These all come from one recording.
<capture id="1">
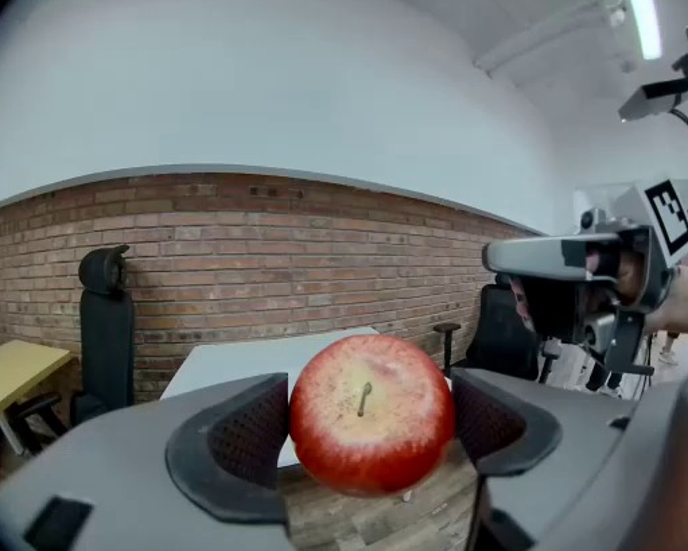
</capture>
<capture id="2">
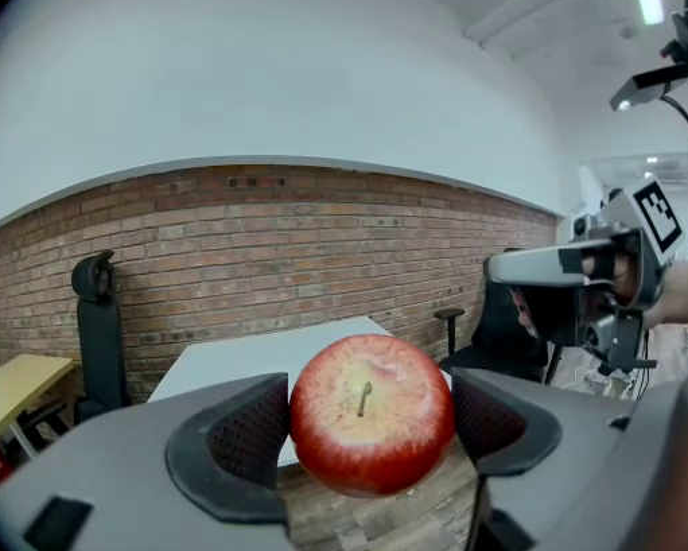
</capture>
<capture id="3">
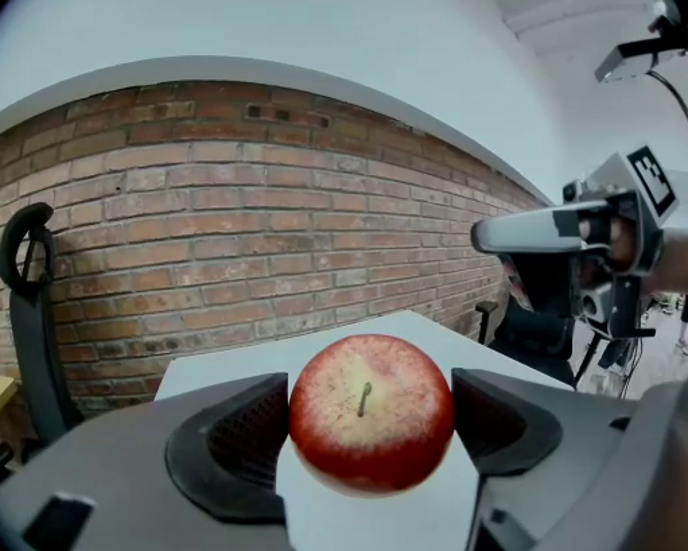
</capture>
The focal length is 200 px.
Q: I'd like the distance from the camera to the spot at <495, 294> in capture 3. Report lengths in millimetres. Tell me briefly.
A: About 1121 millimeters from the camera.
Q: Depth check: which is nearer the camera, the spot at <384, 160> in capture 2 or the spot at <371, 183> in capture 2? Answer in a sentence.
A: The nearer one is the spot at <384, 160> in capture 2.
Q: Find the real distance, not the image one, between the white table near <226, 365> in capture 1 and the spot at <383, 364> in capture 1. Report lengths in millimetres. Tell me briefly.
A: About 729 millimeters, straight-line.
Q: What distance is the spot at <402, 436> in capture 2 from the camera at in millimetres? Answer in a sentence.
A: That's 64 millimeters.
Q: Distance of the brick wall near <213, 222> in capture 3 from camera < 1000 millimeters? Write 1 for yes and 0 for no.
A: 1
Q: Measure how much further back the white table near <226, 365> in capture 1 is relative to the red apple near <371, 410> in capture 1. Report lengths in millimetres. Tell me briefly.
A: by 549 millimeters
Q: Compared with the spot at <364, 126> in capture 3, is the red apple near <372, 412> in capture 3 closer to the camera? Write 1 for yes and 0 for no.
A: 1
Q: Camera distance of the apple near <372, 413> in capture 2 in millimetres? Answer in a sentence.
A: The depth is 72 millimeters.
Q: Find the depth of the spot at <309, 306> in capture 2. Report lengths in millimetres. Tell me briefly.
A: 873 millimeters, roughly.
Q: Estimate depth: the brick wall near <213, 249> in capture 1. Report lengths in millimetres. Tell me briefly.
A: Close to 739 millimeters.
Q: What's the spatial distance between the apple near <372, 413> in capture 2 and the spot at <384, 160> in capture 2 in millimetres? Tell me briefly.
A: Roughly 884 millimeters.
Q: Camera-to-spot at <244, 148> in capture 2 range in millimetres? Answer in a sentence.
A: It's 599 millimeters away.
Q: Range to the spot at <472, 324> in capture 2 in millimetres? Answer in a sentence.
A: I'd estimate 1262 millimeters.
